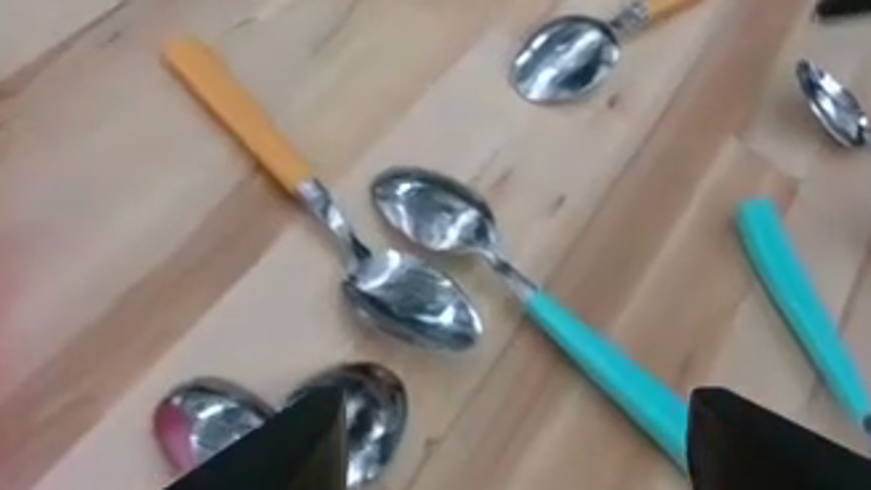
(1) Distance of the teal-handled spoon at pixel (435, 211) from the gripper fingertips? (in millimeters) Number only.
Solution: 263
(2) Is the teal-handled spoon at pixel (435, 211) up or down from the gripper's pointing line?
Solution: down
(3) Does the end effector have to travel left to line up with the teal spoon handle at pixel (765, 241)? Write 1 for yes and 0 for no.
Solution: 0
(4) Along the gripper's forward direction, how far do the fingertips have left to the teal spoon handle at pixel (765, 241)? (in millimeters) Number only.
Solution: 284
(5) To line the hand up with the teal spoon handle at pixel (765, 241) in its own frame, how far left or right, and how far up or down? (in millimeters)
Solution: 139 right, then 64 down
